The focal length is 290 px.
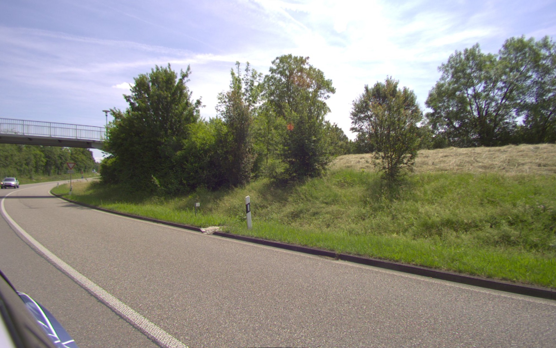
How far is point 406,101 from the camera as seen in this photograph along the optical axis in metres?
10.4

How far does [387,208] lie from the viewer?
27.8ft

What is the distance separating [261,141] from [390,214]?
11.5 m

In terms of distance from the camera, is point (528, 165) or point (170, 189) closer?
point (528, 165)

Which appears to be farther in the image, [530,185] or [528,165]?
[528,165]

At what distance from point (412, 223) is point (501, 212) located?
1.93m

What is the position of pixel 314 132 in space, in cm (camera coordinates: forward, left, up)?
(1378, -195, 185)

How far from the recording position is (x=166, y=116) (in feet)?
70.4

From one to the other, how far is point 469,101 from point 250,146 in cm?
2497

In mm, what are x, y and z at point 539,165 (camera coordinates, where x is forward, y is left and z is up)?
(9360, -8595, 249)

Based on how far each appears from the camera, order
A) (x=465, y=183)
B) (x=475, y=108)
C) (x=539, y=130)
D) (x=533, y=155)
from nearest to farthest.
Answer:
(x=465, y=183)
(x=533, y=155)
(x=539, y=130)
(x=475, y=108)

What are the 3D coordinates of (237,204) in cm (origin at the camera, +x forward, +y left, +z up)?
(1146, 144, -123)

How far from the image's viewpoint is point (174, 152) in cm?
1977

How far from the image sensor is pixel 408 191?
9.08 metres

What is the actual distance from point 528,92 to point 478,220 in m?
26.3

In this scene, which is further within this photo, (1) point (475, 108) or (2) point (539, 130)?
(1) point (475, 108)

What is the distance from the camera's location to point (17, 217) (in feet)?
38.1

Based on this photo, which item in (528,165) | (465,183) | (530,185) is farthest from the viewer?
(528,165)

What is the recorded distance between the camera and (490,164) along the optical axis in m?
10.4

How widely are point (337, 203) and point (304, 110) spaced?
5065 millimetres

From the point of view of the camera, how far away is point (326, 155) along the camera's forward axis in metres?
13.4

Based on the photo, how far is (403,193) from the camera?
9074 mm

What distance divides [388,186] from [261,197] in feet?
15.9
